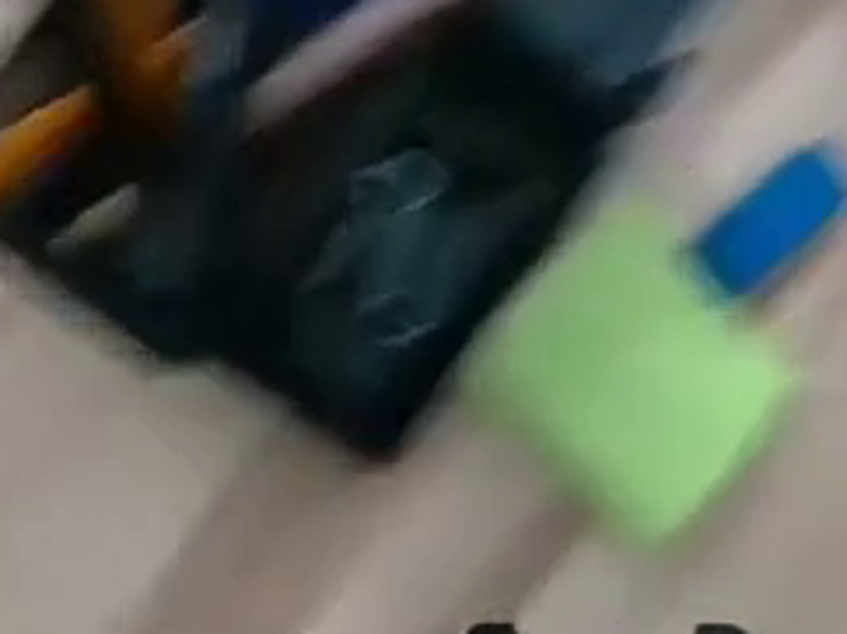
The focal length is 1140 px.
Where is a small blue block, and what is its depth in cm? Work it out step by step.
Pixel: (789, 208)
Endpoints: (712, 279), (846, 155)
Apparent span = √((846 − 712)² + (279 − 155)²) = 183 px
Physical span ≈ 5.1 cm
Depth = focal length × physical span / apparent span = 1140 × 5.1 / 183 = 31.8 cm
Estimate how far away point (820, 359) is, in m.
0.323
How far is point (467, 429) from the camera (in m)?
0.307
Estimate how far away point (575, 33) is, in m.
0.286
